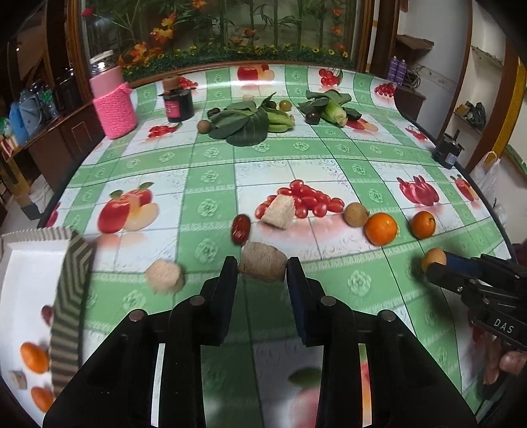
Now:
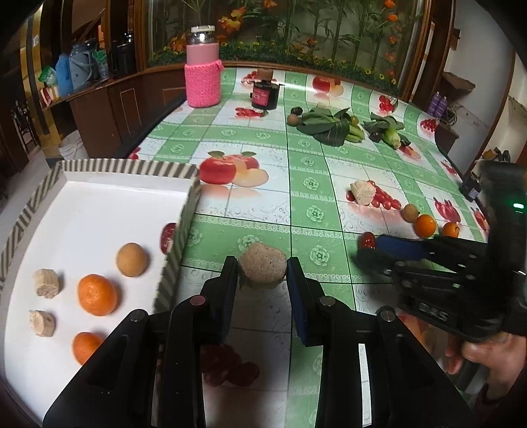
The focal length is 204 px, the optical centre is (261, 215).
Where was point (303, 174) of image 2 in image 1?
[199, 197]
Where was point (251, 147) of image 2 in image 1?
[150, 176]
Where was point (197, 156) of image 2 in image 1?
[100, 202]
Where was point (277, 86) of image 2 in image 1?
[188, 92]
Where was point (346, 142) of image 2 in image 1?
[270, 134]
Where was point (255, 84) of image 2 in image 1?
[164, 97]
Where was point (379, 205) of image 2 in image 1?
[308, 213]
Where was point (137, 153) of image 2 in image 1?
[57, 209]
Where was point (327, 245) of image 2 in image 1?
hidden
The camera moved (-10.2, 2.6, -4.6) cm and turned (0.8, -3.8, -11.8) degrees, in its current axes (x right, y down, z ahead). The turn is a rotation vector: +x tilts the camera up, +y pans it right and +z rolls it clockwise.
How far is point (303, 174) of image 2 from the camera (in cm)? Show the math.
Same point in image 1: (199, 197)
Lens distortion: small
Corrected for the turn = (199, 197) rotated by (-0.8, 3.8, 11.8) degrees = (218, 189)
Disparity in x = 218 − 303 = -85 px
Pixels from centre = 218 − 261 = -43 px
Depth = (focal length × move right − pixels from centre × move ahead) ÷ disparity = (204 × (-10.2) − (-43) × (-4.6)) ÷ (-85) = (-2080.8 − 197.8) ÷ (-85) = -2278.6 ÷ (-85) = 26.8 cm
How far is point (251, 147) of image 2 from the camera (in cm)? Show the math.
Same point in image 1: (150, 176)
Lens distortion: too large to triangulate
Depth by eye ≈ 29.2 cm
